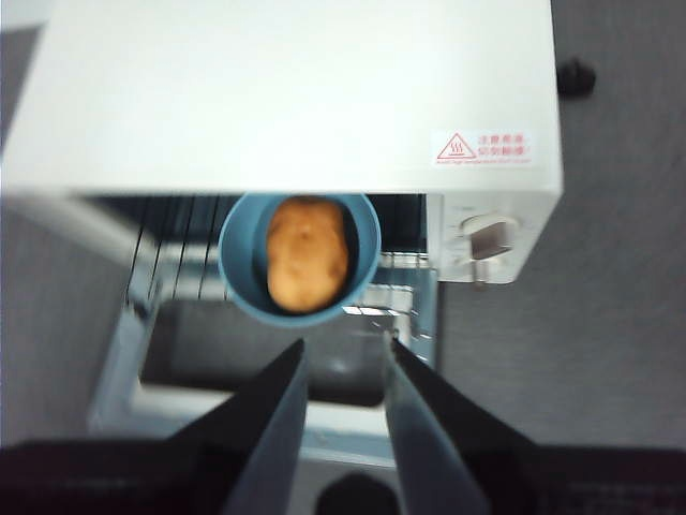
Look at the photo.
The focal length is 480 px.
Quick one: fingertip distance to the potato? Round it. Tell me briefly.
roughly 21 cm
